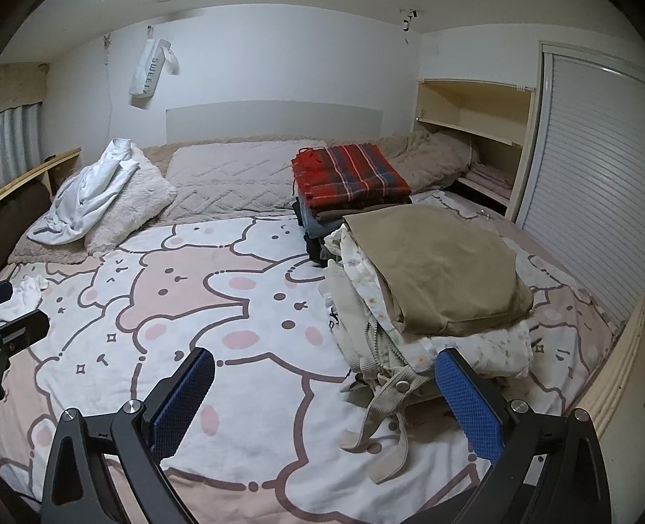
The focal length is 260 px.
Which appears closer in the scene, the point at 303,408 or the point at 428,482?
the point at 428,482

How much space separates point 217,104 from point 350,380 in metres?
1.247

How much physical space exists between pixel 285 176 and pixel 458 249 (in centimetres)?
68.2

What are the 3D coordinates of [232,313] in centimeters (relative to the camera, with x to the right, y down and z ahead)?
(-16.9, 9.6, 47.1)

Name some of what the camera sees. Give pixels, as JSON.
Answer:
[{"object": "small white cloth", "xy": [24, 297]}, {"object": "wooden bed rail", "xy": [618, 365]}, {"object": "crumpled white garment", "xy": [85, 194]}]

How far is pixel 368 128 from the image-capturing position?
1278 millimetres

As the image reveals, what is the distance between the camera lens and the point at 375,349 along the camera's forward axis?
28.0cm

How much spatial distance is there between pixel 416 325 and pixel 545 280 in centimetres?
65.9

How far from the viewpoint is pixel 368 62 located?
3.545 ft

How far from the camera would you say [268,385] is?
0.345 meters

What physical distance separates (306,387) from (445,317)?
216 mm

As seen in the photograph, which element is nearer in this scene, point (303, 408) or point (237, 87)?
point (303, 408)

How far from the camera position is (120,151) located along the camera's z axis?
629 millimetres

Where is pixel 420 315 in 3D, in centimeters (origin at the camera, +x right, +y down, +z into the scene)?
(9.8, 5.3, 24.6)

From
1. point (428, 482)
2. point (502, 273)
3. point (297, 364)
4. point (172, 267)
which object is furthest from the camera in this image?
point (172, 267)

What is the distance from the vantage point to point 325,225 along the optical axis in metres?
0.566

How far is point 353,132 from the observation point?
1.269m

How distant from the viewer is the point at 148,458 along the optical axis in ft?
0.136
